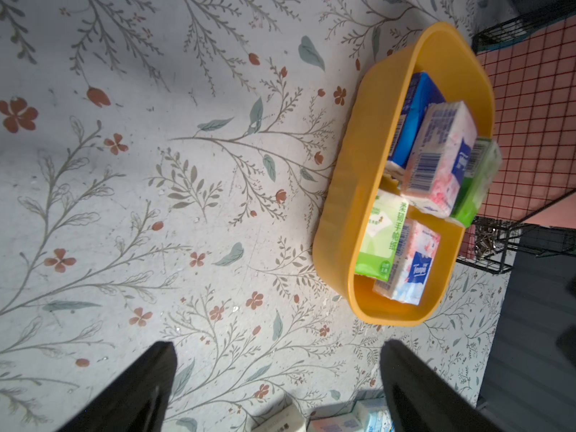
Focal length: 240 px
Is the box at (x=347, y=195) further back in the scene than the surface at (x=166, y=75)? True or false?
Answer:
true
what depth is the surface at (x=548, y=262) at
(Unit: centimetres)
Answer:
around 58.1 cm
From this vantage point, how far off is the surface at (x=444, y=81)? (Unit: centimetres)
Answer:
around 25.8 cm
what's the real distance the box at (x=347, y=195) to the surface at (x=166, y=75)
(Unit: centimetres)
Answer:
around 15.8 cm
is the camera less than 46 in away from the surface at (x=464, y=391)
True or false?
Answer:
true
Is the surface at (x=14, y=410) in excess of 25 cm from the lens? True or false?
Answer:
false
